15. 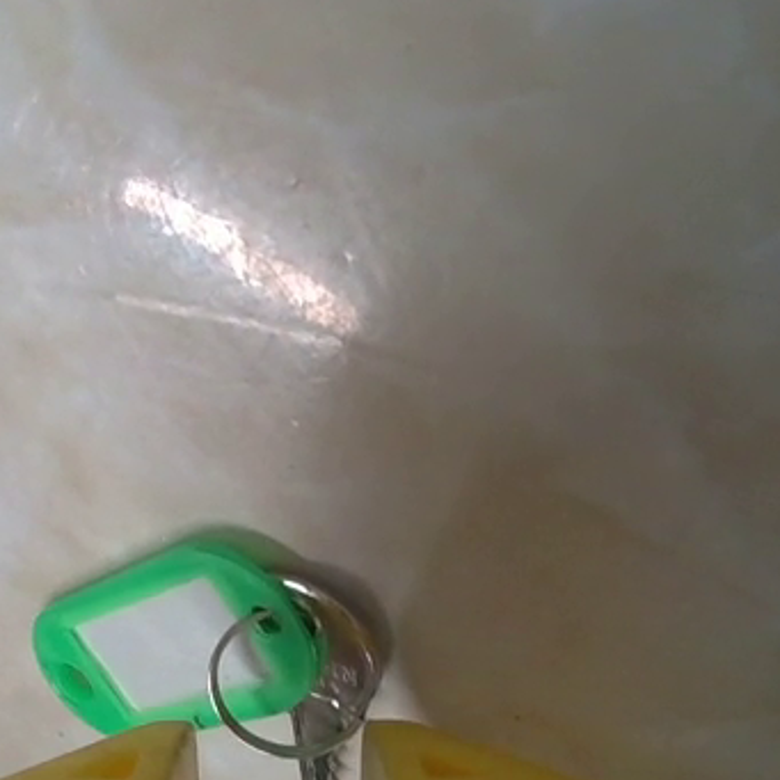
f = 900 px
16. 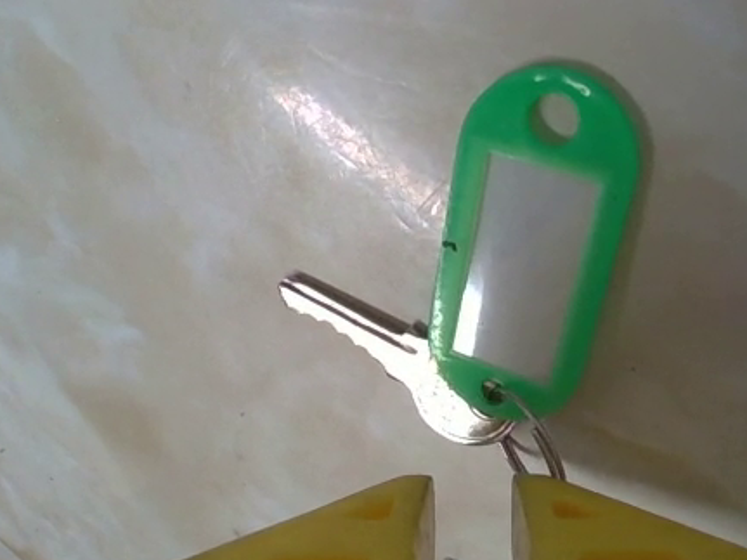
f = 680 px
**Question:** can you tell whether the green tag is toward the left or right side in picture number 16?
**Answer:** right

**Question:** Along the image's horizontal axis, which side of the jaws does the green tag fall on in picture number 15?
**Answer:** left

